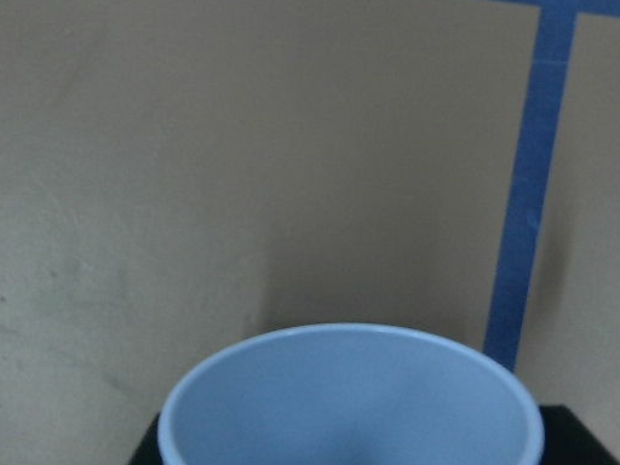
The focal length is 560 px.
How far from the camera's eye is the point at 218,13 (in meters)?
0.15

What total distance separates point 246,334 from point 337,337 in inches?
1.09

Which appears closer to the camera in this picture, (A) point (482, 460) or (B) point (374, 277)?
(A) point (482, 460)

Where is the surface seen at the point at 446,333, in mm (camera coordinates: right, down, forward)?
(39, 29, 161)

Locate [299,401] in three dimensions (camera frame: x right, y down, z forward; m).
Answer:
(-0.003, 0.046, 0.154)

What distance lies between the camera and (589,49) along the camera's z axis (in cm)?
14.6

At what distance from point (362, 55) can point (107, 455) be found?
0.14m

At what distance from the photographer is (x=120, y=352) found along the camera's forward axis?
16.6 centimetres

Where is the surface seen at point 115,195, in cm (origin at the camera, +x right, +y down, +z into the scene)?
(-5.4, -1.0, 15.7)

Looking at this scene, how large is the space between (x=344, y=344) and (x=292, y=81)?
73mm

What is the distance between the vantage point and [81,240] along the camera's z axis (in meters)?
0.16

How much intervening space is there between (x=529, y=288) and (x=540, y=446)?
0.161ft

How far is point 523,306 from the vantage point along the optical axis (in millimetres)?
159

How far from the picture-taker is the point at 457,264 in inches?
6.21

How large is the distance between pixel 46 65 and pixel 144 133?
32mm

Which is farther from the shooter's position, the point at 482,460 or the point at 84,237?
the point at 84,237

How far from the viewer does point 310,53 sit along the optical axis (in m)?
0.15

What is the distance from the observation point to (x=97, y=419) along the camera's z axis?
0.17 metres

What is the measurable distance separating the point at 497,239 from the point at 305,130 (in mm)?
61

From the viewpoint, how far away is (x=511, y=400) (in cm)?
13.8
